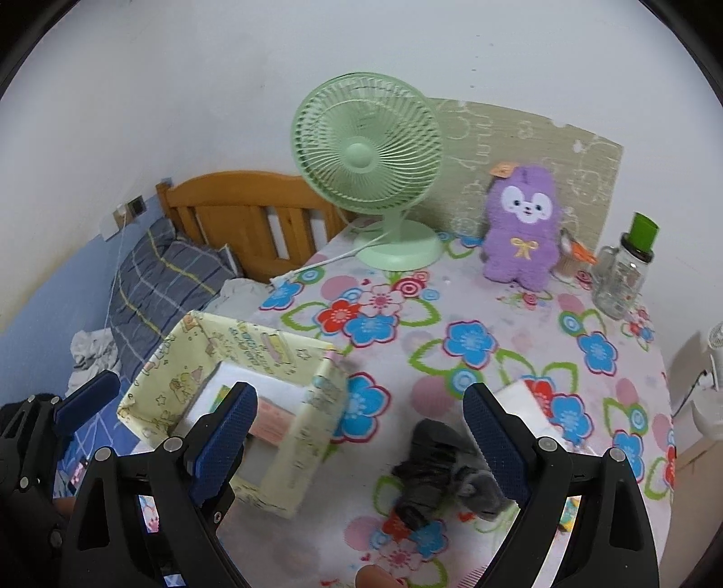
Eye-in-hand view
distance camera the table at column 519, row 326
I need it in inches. 14.1
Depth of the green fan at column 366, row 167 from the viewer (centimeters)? 32.1
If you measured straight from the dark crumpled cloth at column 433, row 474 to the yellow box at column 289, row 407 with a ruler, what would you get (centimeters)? 17.0
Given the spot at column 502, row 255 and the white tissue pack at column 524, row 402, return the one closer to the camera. white tissue pack at column 524, row 402
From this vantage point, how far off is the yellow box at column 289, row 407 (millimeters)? 293
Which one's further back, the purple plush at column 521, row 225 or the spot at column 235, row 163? spot at column 235, row 163
